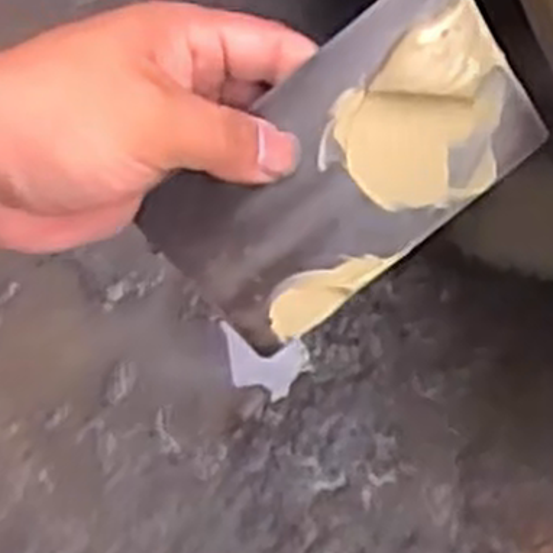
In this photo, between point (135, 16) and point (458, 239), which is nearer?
point (135, 16)

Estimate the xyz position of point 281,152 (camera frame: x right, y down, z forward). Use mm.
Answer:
(2, -41, 380)

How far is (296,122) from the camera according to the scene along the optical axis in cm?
38.2

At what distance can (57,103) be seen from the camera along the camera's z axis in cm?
34.3

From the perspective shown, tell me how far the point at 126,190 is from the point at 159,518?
47.8 cm

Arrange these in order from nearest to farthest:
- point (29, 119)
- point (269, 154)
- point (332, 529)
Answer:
point (29, 119) → point (269, 154) → point (332, 529)

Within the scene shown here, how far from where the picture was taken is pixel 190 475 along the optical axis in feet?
2.623

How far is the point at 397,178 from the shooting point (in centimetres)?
38.9

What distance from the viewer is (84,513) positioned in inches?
31.20

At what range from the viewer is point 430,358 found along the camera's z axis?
2.701 ft

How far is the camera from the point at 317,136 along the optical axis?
0.384 metres

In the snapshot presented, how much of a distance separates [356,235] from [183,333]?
451mm

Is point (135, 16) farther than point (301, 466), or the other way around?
point (301, 466)

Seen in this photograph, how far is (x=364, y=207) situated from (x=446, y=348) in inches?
17.64

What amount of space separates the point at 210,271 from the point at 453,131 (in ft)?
0.320

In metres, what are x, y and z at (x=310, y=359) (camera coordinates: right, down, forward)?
(0.024, 0.058, 0.818)

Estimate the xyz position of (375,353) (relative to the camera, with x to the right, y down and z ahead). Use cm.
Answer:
(7.1, 5.4, 82.2)

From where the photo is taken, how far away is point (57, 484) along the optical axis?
31.56 inches

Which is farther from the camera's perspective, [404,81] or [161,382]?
[161,382]

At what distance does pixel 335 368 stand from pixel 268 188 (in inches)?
17.12

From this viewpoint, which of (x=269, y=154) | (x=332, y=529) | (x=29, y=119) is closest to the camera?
(x=29, y=119)

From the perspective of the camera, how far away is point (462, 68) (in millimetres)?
373

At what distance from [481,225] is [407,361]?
119 millimetres
